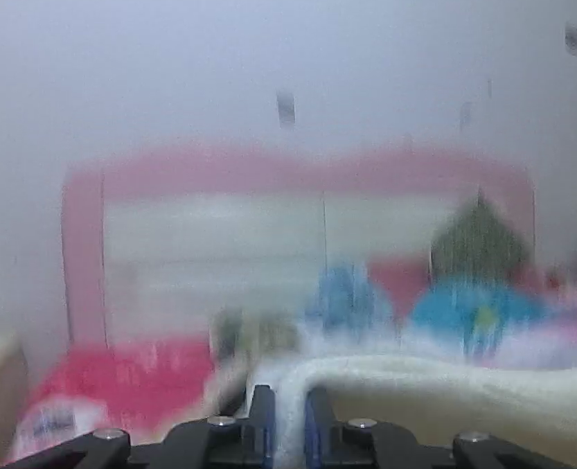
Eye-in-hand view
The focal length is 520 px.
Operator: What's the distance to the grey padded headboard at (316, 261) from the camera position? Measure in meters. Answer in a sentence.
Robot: No grey padded headboard in view, so I can't say.
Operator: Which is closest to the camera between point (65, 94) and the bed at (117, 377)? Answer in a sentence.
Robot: The bed at (117, 377) is in front.
